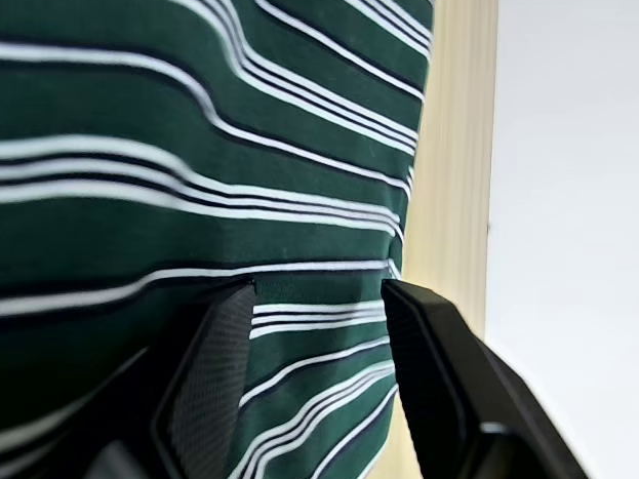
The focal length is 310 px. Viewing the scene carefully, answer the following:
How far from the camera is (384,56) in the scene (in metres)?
0.159

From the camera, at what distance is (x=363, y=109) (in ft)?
0.494

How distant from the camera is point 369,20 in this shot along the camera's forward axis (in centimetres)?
14.6

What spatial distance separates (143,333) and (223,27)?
0.088 m

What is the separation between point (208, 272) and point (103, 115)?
0.045 meters

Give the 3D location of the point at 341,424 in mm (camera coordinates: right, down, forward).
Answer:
(10, 84, 138)

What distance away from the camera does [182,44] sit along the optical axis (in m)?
0.085

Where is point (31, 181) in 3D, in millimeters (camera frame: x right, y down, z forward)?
(-56, -11, 61)

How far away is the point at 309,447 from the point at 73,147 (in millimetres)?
124

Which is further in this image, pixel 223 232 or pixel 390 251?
pixel 390 251

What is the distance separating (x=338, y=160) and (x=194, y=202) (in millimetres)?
71

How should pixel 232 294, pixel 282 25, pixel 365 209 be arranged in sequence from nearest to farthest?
1. pixel 232 294
2. pixel 282 25
3. pixel 365 209

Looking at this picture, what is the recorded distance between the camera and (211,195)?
9.0 centimetres

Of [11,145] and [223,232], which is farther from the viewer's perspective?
[223,232]

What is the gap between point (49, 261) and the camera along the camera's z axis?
0.207ft

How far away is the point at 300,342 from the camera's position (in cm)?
11.5

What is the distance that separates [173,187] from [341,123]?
0.269 ft

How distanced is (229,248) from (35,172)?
0.154 ft

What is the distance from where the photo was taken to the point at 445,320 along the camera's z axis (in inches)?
2.67

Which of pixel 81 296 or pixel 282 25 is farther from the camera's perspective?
pixel 282 25

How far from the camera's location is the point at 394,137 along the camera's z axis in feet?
0.570

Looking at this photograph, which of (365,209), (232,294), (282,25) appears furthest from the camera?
(365,209)

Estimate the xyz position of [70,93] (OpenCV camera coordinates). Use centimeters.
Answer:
(-5.4, -3.2, 6.9)
